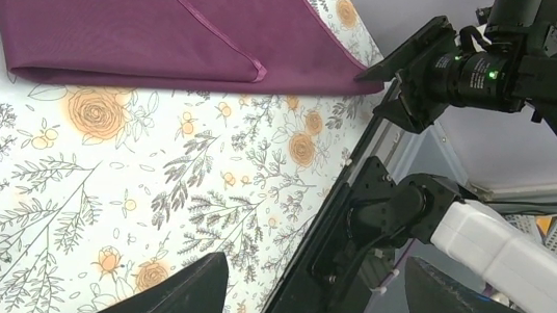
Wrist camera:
> Is the cloth at (195, 25) left or right of the robot hand? Answer in a sentence.
With the gripper as reference, the cloth at (195, 25) sits to the left.
> Along the line the hand is pointing, how far ahead of the fingertips does the cloth at (195, 25) lie? Answer in a sentence.
The approach depth from the fingertips to the cloth at (195, 25) is about 29.8 cm.
